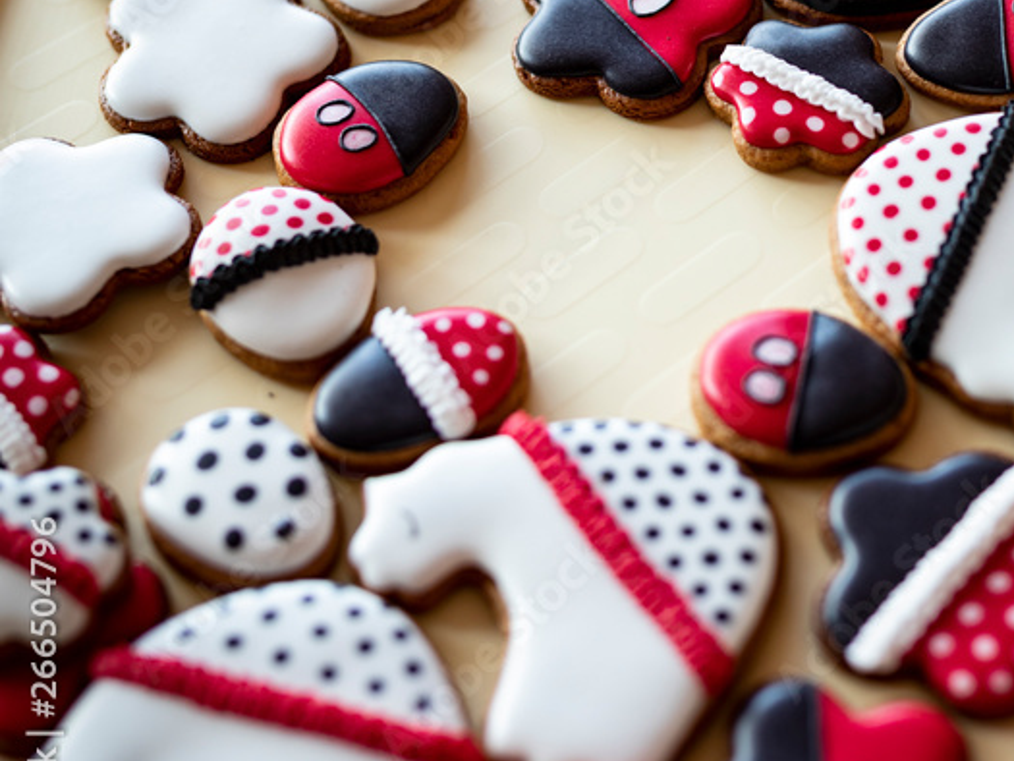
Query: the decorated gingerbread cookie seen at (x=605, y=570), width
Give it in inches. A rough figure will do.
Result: 3in
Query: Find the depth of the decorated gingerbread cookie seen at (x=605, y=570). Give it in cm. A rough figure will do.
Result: 53cm
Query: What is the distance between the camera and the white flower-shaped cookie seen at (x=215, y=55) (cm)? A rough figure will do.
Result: 62cm
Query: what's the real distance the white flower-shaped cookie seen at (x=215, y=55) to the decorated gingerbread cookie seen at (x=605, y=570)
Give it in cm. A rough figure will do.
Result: 16cm
